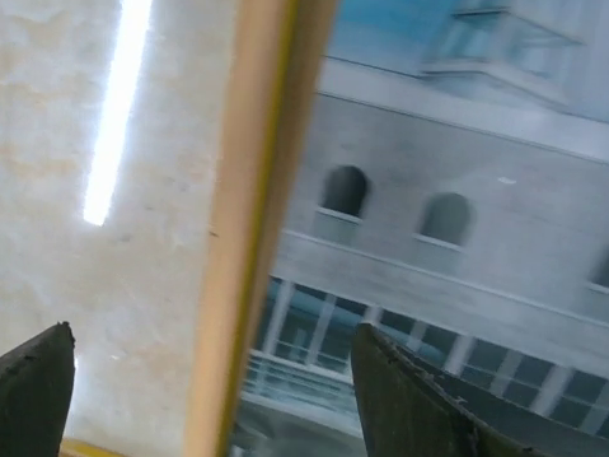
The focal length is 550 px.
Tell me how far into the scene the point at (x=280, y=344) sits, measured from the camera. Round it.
Looks like 0.23 meters.
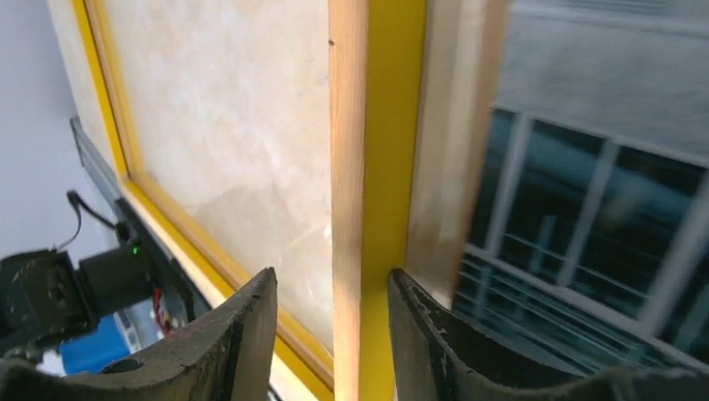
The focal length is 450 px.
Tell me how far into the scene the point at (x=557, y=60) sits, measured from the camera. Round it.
Looks like 0.09 meters.
